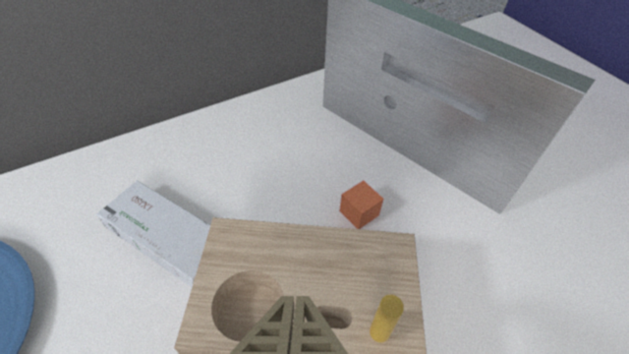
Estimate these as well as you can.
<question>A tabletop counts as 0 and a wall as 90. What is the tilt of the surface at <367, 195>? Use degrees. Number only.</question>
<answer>0</answer>
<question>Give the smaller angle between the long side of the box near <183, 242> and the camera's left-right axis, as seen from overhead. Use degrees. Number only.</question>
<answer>32</answer>
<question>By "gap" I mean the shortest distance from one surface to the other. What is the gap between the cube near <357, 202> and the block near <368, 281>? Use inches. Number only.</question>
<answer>1.6</answer>
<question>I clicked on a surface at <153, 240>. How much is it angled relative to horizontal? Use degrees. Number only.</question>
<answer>0</answer>
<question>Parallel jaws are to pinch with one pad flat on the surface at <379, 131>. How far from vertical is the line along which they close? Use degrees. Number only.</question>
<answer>90</answer>
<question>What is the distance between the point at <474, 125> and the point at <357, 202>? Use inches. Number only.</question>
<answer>4.3</answer>
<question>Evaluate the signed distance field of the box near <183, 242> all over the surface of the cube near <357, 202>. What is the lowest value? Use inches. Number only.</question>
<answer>3.7</answer>
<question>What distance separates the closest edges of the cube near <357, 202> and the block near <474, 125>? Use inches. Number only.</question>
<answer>2.8</answer>
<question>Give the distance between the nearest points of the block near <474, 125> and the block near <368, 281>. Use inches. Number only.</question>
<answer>4.4</answer>
